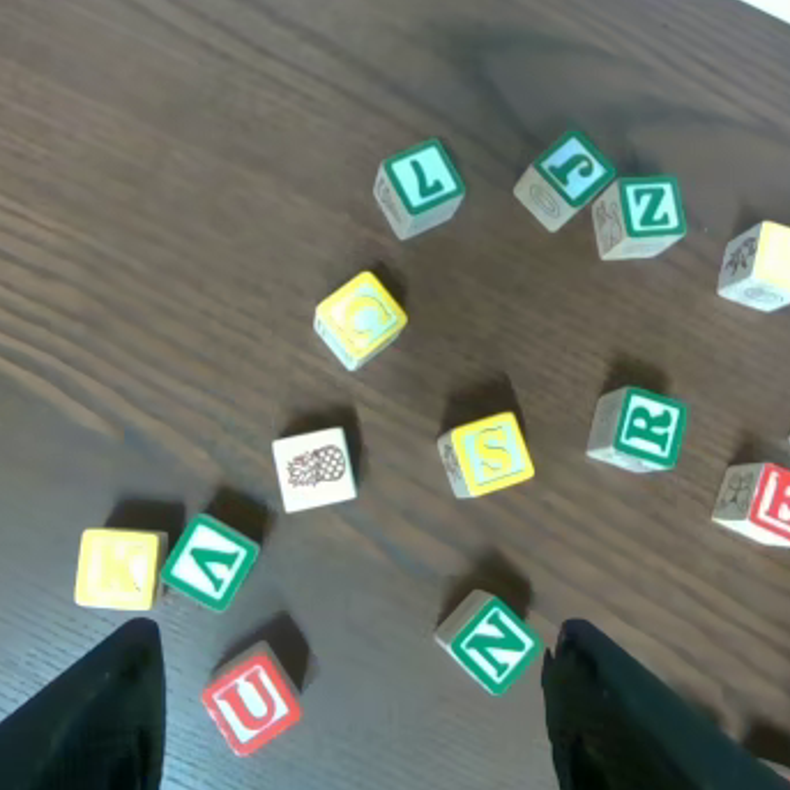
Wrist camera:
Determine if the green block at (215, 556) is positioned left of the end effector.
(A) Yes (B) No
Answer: A
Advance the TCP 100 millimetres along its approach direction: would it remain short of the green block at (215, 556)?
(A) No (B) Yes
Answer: B
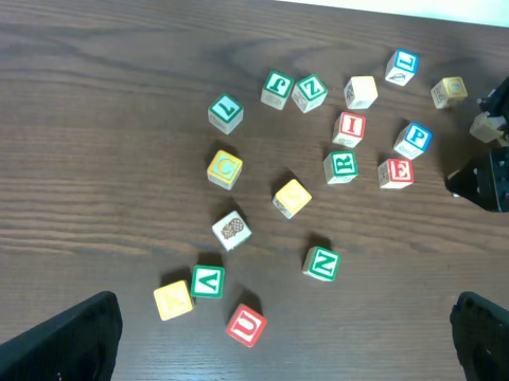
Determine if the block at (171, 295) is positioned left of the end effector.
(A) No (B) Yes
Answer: B
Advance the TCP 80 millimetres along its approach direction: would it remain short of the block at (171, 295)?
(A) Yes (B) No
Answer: A
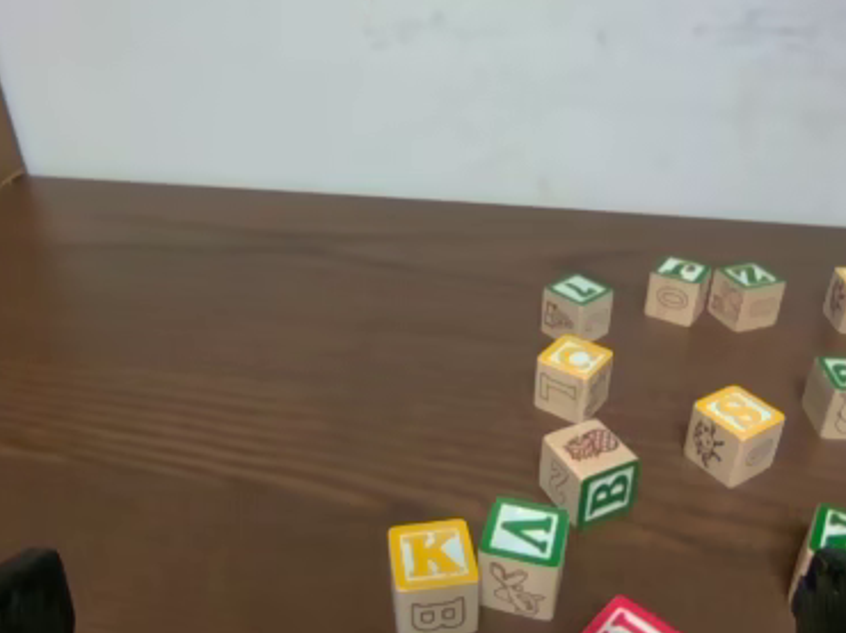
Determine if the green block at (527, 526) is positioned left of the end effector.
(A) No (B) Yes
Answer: A
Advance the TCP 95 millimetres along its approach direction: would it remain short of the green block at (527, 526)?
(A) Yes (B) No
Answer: A
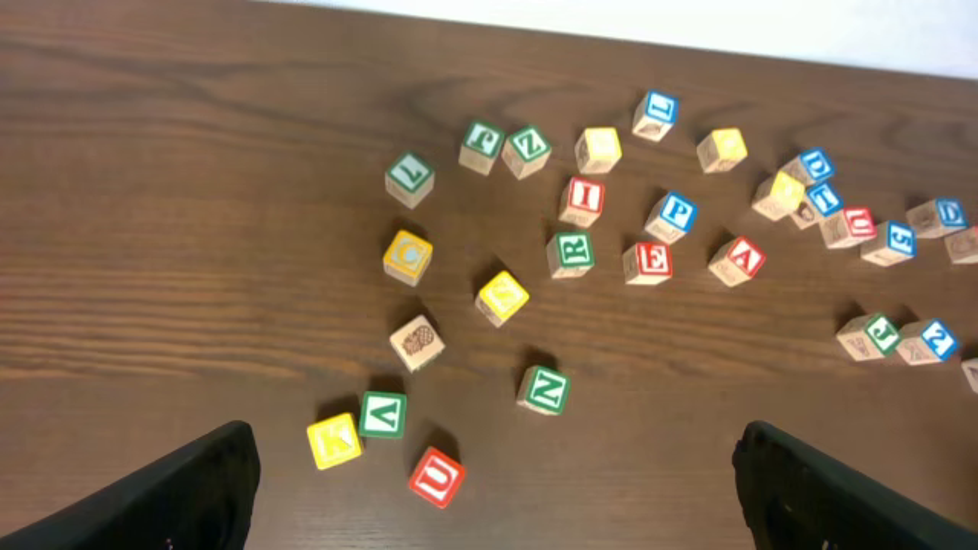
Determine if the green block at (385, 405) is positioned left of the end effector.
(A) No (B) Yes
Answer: B
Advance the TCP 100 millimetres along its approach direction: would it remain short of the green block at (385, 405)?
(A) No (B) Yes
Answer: B
